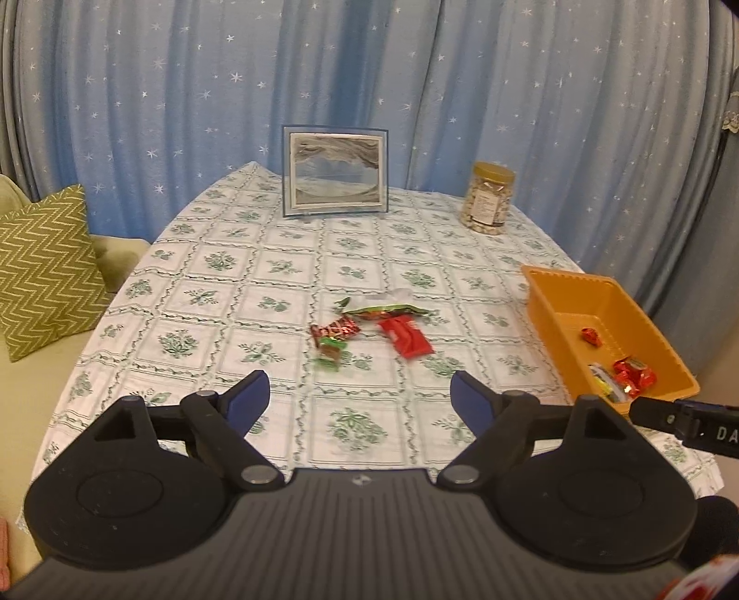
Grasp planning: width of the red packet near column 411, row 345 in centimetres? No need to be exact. ~3 centimetres
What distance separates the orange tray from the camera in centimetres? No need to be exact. ~49 centimetres
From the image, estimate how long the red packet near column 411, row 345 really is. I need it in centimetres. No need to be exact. ~5 centimetres
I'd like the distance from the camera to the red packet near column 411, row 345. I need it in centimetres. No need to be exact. ~38 centimetres
